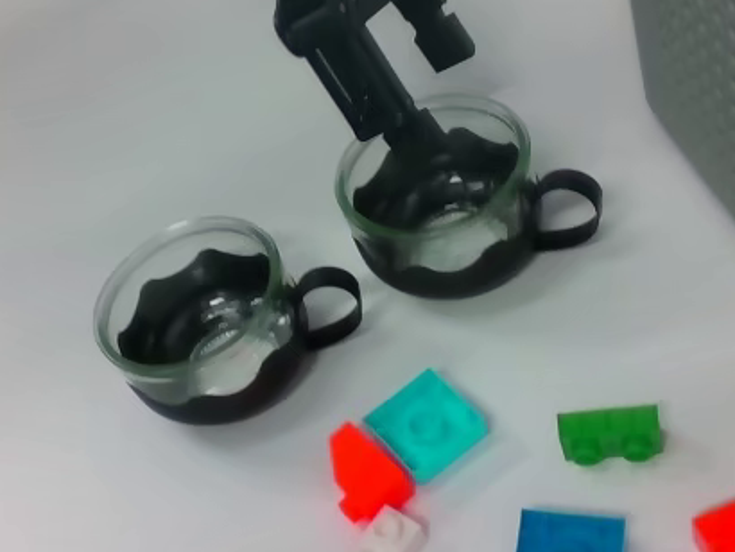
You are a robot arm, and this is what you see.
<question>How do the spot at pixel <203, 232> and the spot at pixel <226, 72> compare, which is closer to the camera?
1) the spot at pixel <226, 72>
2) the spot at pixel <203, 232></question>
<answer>2</answer>
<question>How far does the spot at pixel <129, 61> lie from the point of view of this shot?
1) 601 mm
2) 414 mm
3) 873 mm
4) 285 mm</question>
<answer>1</answer>
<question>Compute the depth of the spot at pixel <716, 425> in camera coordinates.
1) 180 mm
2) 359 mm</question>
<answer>2</answer>
